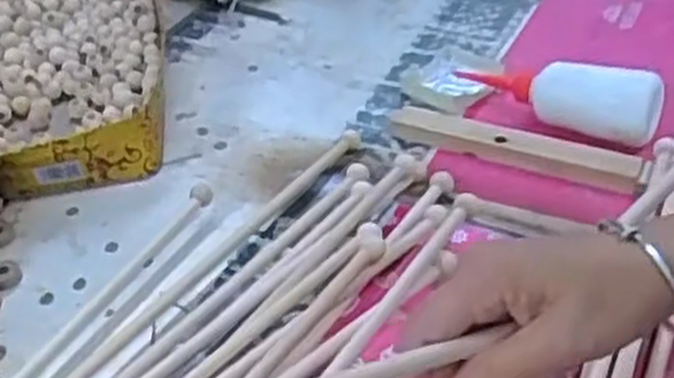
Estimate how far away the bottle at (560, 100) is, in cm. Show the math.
Opposite edges: (455, 75), (664, 96)
True size ≈ 18.2 cm
Size in pixels = √((664 − 455)² + (96 − 75)²) = 210 px
Focal length ≈ 880 px
Distance from the camera = focal length × true size / size in pixels = 880 × 18.2 / 210 = 76.3 cm
